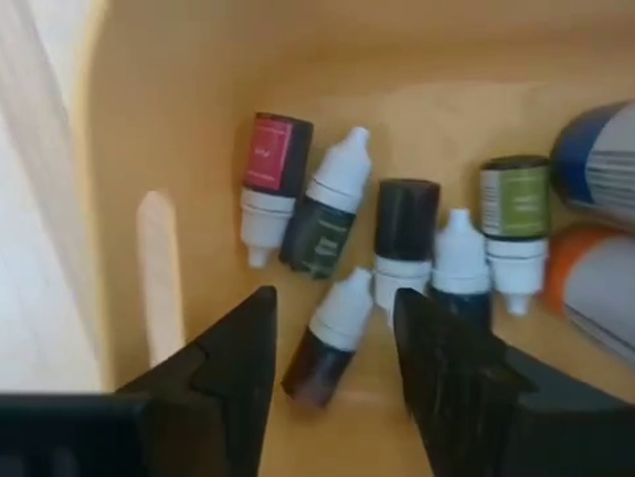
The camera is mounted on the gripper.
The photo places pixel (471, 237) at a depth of 12.3 cm.
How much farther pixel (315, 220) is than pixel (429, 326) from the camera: 4.4 cm.
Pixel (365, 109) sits 13.3 cm from the camera.
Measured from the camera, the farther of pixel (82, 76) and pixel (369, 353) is pixel (369, 353).
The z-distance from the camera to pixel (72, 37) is 13.2 cm.
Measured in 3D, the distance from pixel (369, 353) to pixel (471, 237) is 5.1 cm.
